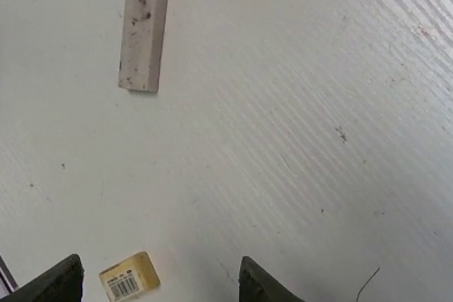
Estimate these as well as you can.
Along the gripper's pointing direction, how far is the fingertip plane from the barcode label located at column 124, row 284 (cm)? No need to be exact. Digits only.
6

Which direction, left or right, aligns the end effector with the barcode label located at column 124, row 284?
left

